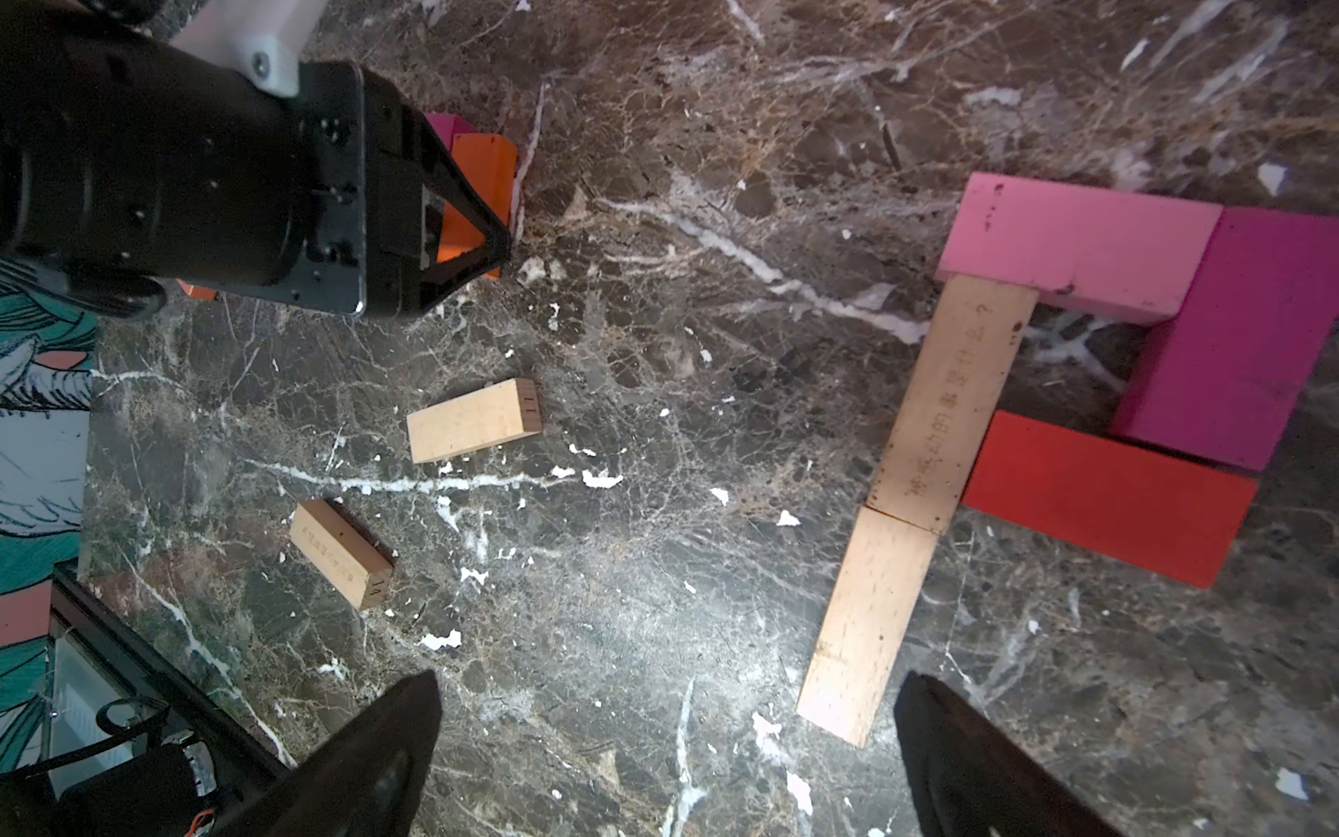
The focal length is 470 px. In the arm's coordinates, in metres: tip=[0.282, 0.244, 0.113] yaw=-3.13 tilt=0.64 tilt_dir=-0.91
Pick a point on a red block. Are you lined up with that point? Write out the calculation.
Red block: at (1132, 503)
Going straight down, the gripper lands at: (769, 575)
Error right in the picture ≈ 0.104 m
Error up in the picture ≈ 0.034 m
Picture right, in the arm's axes = (cos(yaw), sin(yaw)) = (cos(-3.13), sin(-3.13)) = (-1.000, -0.012)
Picture up, in the arm's axes = (-sin(yaw), cos(yaw)) = (0.012, -1.000)
Move = error right * picture right + error up * picture up = 0.104 * (-1.000, -0.012) + 0.034 * (0.012, -1.000) = (-0.104, -0.035) m
Target = tip + move = (0.282, 0.244) + (-0.104, -0.035) = (0.178, 0.209) m
Distance to move = sqrt((-0.104)^2 + (-0.035)^2) = 0.110 m
Lined up (within 0.02 m)? 0.110 >= 0.02, so no
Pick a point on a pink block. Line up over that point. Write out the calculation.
Pink block: at (1104, 248)
Going straight down, the gripper lands at: (769, 575)
Error right in the picture ≈ 0.098 m
Error up in the picture ≈ 0.101 m
Picture right, in the arm's axes = (cos(yaw), sin(yaw)) = (cos(-3.13), sin(-3.13)) = (-1.000, -0.012)
Picture up, in the arm's axes = (-sin(yaw), cos(yaw)) = (0.012, -1.000)
Move = error right * picture right + error up * picture up = 0.098 * (-1.000, -0.012) + 0.101 * (0.012, -1.000) = (-0.097, -0.102) m
Target = tip + move = (0.282, 0.244) + (-0.097, -0.102) = (0.185, 0.142) m
Distance to move = sqrt((-0.097)^2 + (-0.102)^2) = 0.141 m
Lined up before the move (within 0.02 m)? 0.141 >= 0.02, so no
